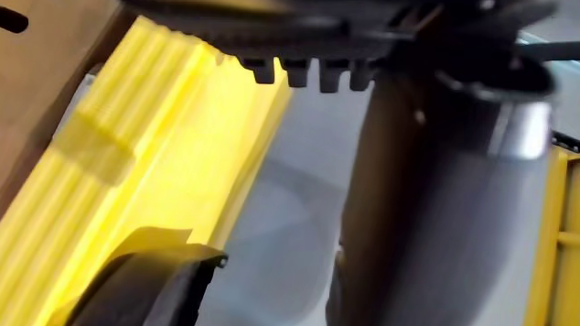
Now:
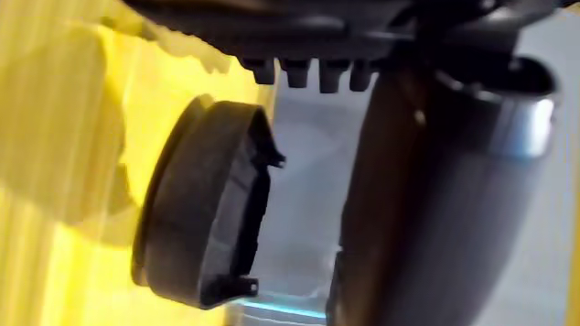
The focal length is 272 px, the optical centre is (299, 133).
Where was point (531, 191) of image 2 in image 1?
on the gripper
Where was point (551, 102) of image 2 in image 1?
on the gripper
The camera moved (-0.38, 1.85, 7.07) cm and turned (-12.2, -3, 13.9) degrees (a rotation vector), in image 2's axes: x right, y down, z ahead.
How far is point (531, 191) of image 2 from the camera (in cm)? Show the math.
Same point in image 1: it moves with the camera, so can't triangulate
Depth ≈ 4.7 cm
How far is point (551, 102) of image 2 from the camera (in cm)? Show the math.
Same point in image 1: it moves with the camera, so can't triangulate
Depth ≈ 4.2 cm
